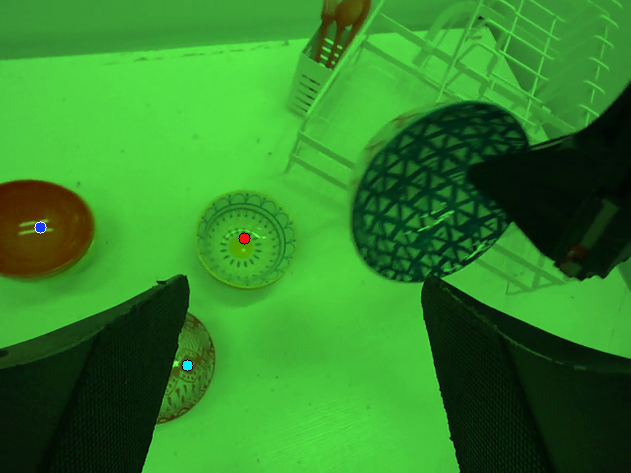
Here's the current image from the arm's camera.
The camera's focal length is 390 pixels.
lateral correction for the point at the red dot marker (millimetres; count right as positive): -89
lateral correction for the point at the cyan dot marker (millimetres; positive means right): -146
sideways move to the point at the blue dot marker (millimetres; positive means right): -307
